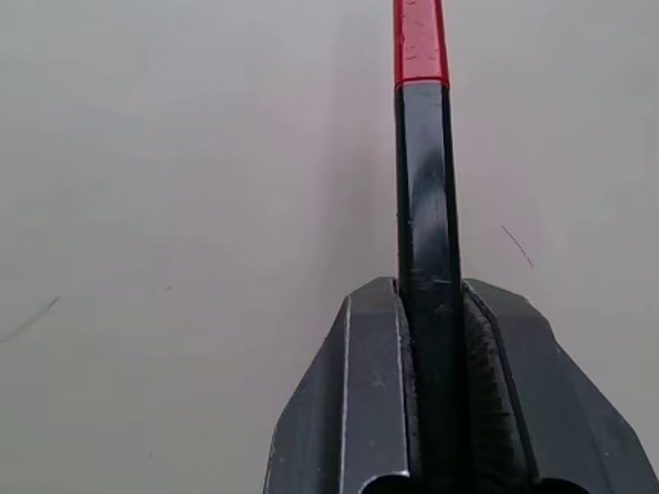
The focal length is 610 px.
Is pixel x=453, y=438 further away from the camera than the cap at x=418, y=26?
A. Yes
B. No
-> B. No
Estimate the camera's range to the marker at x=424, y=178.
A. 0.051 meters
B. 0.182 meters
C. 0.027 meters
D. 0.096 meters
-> D. 0.096 meters
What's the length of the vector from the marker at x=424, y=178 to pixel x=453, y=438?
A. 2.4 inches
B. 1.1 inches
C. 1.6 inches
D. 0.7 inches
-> C. 1.6 inches
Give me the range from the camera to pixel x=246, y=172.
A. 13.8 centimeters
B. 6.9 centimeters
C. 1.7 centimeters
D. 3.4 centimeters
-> A. 13.8 centimeters
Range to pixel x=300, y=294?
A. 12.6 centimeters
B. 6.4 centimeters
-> A. 12.6 centimeters
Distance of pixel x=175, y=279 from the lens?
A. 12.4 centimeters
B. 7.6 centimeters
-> A. 12.4 centimeters
